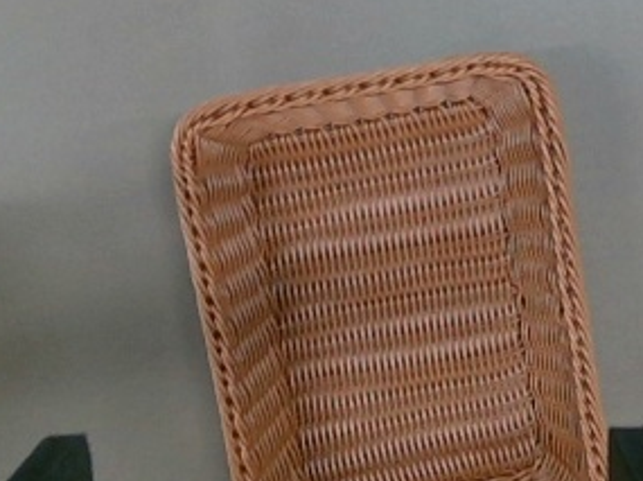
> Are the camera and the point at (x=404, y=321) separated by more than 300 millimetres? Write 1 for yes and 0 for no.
1
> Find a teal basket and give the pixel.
not in view
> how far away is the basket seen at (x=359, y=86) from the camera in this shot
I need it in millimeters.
536 millimetres
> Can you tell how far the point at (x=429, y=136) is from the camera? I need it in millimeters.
588 millimetres
